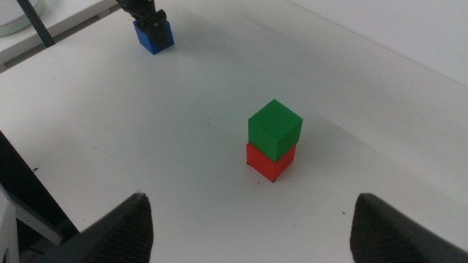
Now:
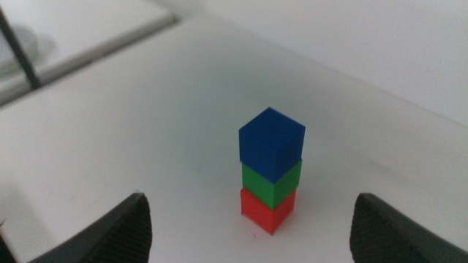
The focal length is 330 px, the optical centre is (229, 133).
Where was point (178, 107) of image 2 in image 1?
[187, 63]
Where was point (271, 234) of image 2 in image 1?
[273, 181]
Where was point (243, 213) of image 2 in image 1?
[248, 163]
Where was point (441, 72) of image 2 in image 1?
[441, 33]
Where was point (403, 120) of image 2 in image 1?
[401, 78]
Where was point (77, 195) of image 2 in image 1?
[99, 145]
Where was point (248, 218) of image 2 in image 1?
[253, 167]
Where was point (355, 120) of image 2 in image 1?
[355, 78]
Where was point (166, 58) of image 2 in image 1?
[173, 11]
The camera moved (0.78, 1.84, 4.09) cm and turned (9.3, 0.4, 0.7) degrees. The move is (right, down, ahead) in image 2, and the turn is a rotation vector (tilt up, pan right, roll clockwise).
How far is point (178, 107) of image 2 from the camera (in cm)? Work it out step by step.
Same point in image 1: (187, 63)
Lens distortion: small
Corrected for the turn = (187, 63) rotated by (-9.3, -0.4, -0.7) degrees = (185, 118)
Parallax in y = 118 − 107 = 11 px
Pixels from centre = 118 − 133 = -15 px
Depth = (focal length × move down − pixels from centre × move ahead) ÷ parallax = (330 × 1.84 − (-15) × 4.09) ÷ 11 = (607.2 − (-61.35)) ÷ 11 = 668.55 ÷ 11 = 60.8 cm
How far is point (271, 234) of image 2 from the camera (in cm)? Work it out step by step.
Same point in image 1: (273, 181)
Lens distortion: small
Corrected for the turn = (273, 181) rotated by (-9.3, -0.4, -0.7) degrees = (273, 237)
Parallax in y = 237 − 234 = 3 px, too small to triangulate
Depth ≈ 41.2 cm
